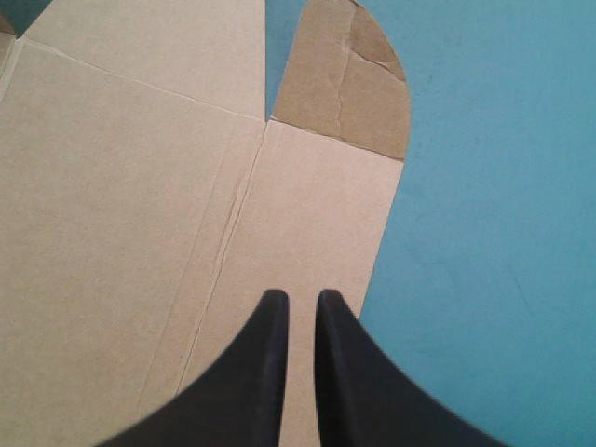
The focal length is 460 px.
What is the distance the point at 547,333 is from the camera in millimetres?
305

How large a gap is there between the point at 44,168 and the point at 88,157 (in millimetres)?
31

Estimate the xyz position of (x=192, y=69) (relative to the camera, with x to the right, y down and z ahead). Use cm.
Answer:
(-7.4, -9.4, 32.8)

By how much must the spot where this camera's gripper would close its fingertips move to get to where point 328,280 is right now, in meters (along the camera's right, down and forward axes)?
(0.020, 0.021, 0.188)

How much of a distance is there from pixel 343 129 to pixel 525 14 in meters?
0.156

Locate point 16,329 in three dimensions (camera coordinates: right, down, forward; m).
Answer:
(-0.185, 0.084, 0.305)

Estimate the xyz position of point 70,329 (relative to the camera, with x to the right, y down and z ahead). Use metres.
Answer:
(-0.149, 0.084, 0.306)

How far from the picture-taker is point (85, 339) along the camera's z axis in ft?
1.002

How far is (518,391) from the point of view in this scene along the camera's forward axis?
30.0 centimetres

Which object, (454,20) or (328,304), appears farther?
(454,20)

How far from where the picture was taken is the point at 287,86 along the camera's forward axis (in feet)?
1.053

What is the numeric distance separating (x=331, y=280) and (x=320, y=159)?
0.274ft

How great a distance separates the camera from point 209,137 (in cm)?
32.2

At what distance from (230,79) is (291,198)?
0.314 feet

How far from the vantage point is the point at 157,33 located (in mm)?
331

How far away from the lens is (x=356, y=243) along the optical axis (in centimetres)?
31.3

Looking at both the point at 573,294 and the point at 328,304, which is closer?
the point at 328,304

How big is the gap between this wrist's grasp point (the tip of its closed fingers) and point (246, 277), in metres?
0.193

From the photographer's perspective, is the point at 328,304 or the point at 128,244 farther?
the point at 128,244

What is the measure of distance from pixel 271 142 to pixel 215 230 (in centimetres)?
7.2

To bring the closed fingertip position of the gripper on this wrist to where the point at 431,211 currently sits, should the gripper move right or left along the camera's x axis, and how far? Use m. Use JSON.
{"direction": "right", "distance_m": 0.091}

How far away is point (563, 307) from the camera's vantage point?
1.006 feet

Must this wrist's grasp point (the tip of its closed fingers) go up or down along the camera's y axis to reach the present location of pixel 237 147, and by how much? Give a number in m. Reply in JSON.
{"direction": "up", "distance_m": 0.070}

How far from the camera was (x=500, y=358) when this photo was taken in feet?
0.994

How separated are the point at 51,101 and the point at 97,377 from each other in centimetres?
19.0
